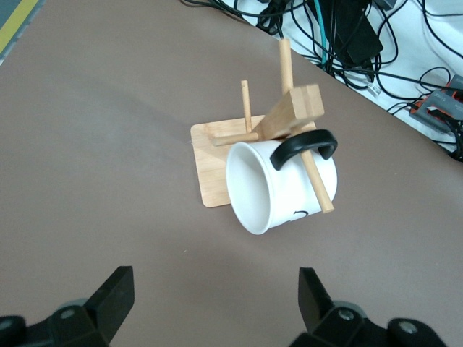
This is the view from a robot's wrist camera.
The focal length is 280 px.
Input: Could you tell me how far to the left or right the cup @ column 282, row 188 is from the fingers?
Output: right 0.054 m
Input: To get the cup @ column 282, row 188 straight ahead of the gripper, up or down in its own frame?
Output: up
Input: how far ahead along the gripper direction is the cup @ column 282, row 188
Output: approx. 0.093 m
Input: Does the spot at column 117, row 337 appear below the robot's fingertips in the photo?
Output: yes
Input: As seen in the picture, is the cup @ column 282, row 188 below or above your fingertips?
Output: above
